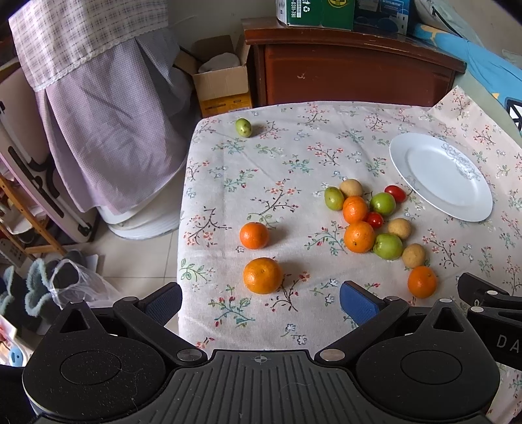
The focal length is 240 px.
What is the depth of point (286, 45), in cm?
32.8
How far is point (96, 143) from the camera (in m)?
0.42
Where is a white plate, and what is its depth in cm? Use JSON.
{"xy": [439, 173], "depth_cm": 31.0}
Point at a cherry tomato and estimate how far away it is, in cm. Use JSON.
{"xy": [397, 193], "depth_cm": 27.3}
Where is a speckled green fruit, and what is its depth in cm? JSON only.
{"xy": [334, 199], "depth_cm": 26.7}
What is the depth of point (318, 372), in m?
0.05
